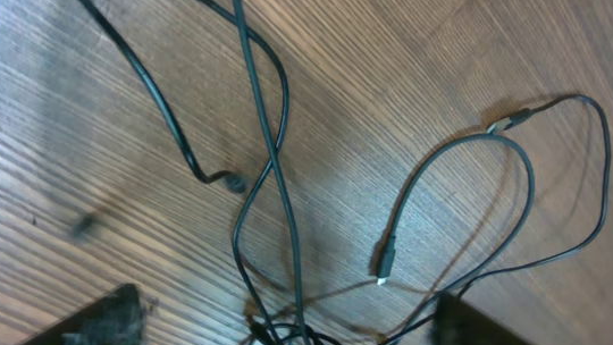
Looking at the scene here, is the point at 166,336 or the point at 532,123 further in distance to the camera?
the point at 532,123

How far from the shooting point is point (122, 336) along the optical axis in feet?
0.266

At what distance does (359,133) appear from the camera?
234 millimetres

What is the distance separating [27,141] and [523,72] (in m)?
0.304

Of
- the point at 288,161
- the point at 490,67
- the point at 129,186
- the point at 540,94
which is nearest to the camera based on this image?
the point at 129,186

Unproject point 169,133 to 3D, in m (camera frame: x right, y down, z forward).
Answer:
(-0.074, -0.021, 0.195)

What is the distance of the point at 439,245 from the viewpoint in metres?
0.297

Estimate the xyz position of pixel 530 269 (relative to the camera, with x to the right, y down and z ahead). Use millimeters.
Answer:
(209, 91, 348)

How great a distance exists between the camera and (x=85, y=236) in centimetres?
20.1

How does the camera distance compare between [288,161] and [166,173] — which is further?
[288,161]

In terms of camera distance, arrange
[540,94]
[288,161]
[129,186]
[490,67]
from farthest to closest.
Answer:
1. [540,94]
2. [490,67]
3. [288,161]
4. [129,186]

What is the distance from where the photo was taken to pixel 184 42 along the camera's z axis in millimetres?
182

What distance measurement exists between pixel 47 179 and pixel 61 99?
0.143 feet

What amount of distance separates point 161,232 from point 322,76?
13.1cm

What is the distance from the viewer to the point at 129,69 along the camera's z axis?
178 millimetres

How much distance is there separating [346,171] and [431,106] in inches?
2.78

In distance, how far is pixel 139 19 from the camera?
17.2 centimetres

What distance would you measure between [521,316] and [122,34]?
16.55 inches

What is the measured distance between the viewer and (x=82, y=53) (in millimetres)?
169

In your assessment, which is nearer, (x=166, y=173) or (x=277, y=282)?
(x=166, y=173)

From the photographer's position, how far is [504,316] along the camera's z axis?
36.4 centimetres

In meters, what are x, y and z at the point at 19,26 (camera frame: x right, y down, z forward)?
(-0.127, -0.065, 0.157)

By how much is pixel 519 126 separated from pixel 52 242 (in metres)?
0.316
